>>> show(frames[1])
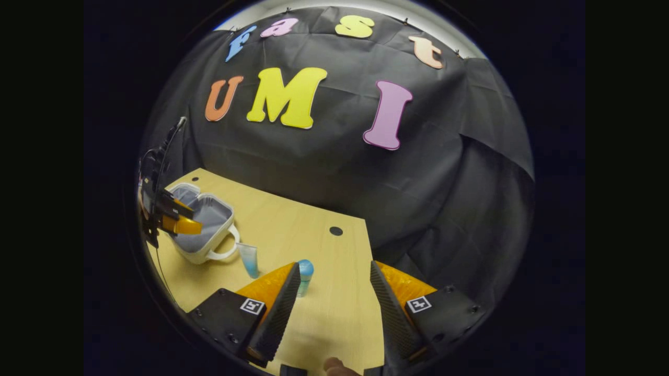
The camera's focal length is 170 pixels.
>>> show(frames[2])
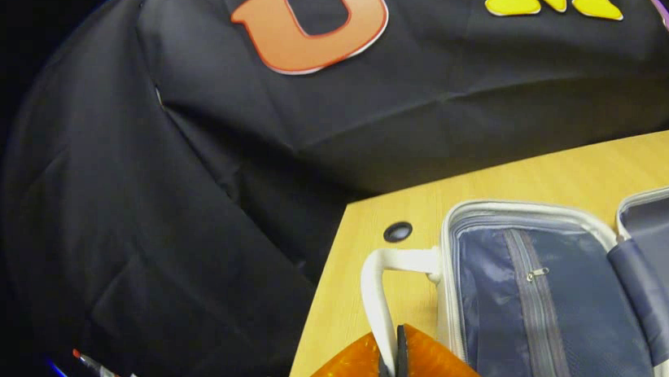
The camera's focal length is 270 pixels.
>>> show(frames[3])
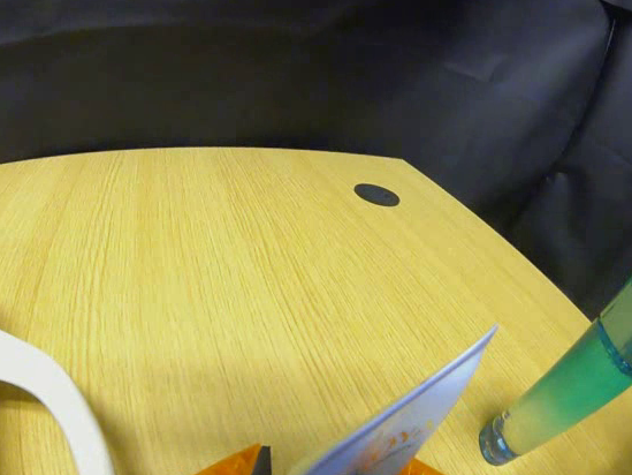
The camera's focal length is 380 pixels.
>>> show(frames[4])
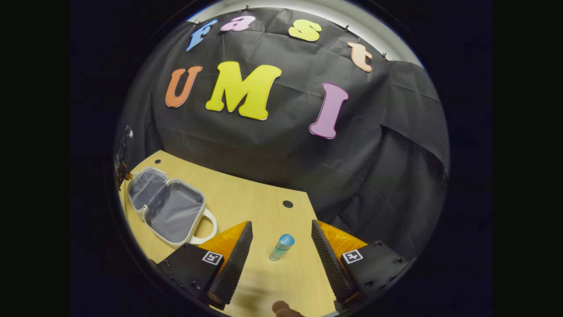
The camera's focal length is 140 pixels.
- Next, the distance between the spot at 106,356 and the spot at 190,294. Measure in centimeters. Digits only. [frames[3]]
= 7
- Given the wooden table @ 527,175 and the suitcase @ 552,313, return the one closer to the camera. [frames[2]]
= suitcase
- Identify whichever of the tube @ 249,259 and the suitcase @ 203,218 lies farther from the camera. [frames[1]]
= suitcase
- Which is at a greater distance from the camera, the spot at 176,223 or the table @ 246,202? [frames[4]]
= table @ 246,202
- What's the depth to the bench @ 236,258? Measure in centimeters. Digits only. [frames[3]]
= 25
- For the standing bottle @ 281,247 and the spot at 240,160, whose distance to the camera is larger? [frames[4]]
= spot at 240,160
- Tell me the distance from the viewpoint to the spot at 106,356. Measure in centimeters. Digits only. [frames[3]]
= 16
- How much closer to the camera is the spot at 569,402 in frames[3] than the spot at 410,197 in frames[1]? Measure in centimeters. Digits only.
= 65
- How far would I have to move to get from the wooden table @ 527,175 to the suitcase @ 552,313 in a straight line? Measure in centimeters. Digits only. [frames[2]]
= 31
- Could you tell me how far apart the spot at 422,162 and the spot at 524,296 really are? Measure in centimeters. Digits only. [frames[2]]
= 35
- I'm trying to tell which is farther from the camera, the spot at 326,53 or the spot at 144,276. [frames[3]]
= spot at 326,53
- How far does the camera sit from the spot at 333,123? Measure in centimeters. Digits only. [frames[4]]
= 67
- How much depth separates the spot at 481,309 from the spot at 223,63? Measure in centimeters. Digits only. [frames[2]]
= 30
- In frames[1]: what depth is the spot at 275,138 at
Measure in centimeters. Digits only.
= 67
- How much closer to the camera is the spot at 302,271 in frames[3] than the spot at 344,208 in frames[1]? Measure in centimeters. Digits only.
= 57
